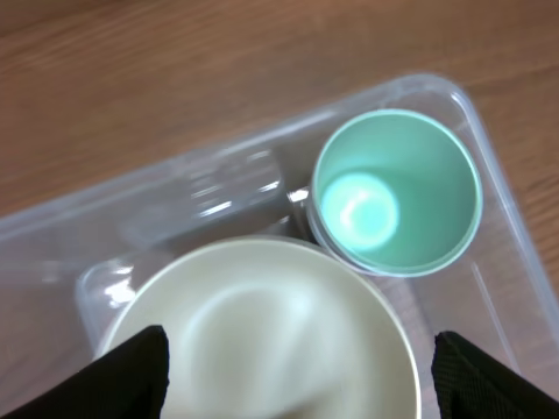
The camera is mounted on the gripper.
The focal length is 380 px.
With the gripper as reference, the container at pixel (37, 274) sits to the left.
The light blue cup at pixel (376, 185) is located 16.0 centimetres from the end effector's fingertips.
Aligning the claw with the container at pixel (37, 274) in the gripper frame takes 19.5 centimetres to the left and 9.0 centimetres down.
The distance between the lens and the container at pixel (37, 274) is 27.4 centimetres.
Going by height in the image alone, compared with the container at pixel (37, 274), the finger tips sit lower.
